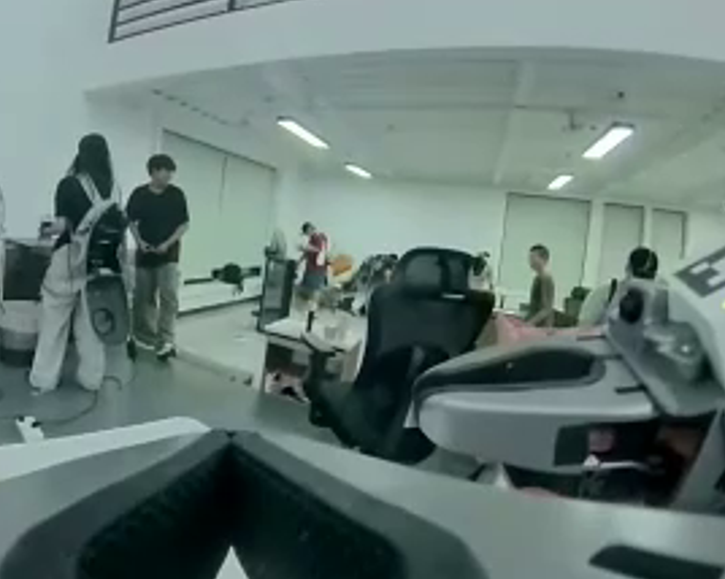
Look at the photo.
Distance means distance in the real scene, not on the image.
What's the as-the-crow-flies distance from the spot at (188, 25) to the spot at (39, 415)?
308.9 cm
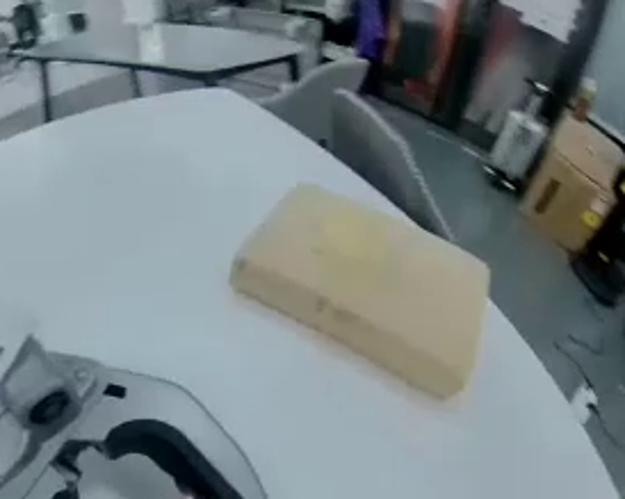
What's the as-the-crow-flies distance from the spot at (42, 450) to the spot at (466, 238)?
220.7 cm
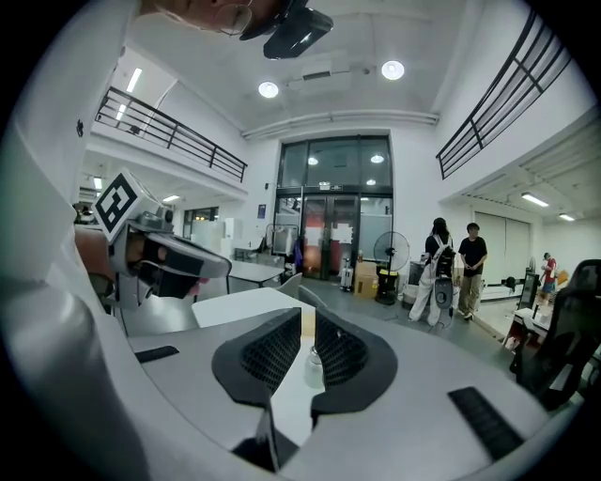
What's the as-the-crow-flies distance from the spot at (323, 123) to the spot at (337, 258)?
405.7 cm
